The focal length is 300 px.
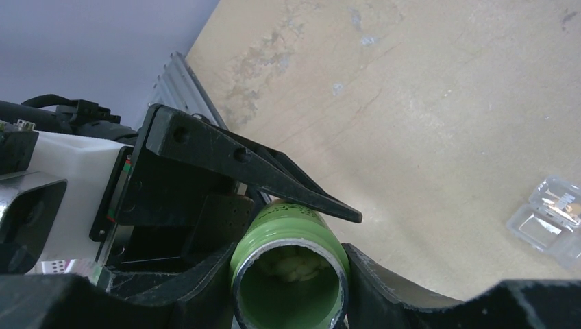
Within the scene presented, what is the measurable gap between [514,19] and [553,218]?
19.2cm

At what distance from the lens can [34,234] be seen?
11.4 centimetres

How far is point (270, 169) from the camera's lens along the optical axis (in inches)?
6.36

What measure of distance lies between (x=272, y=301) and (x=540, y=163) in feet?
0.923

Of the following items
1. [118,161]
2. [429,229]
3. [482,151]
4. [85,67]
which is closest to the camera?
[118,161]

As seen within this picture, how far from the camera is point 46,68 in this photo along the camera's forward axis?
0.533m

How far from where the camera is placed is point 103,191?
14.0 cm

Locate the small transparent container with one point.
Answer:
(548, 219)

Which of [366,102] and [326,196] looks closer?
[326,196]

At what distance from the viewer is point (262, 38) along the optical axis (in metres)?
0.491

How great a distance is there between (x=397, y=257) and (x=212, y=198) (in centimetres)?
23.8

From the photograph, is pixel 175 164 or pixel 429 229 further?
pixel 429 229

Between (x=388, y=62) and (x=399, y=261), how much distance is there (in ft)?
0.770

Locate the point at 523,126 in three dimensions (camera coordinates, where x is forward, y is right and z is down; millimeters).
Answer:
(276, 214, -39)

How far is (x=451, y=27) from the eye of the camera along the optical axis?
0.321 metres

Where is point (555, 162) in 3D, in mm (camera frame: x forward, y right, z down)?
(260, 230, -6)

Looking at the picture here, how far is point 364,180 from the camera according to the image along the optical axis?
1.193ft

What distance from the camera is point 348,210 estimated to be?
0.566 feet
